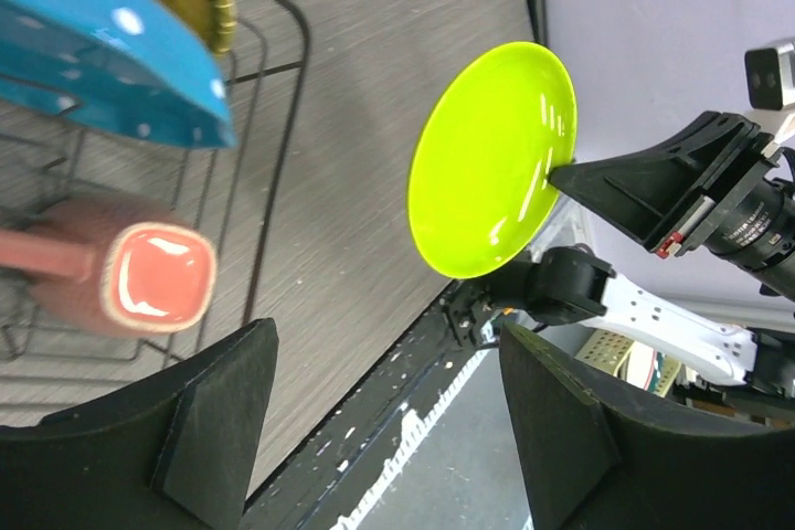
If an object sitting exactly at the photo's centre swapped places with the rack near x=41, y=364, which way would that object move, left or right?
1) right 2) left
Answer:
2
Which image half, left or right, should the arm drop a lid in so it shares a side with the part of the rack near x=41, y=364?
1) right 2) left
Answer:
2
